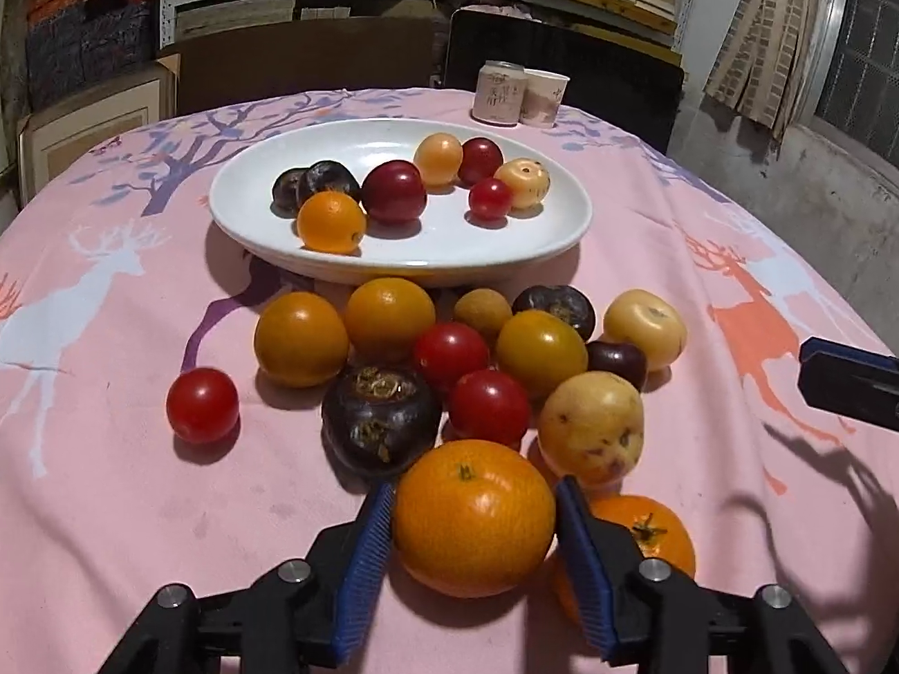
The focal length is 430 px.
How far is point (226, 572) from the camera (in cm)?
11.1
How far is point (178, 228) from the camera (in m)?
0.236
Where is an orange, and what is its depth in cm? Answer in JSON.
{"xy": [472, 506], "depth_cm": 10.0}
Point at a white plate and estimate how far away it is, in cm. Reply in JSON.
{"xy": [453, 247], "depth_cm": 24.1}
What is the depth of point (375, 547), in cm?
9.7
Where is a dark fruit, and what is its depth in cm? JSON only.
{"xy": [380, 415], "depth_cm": 13.9}
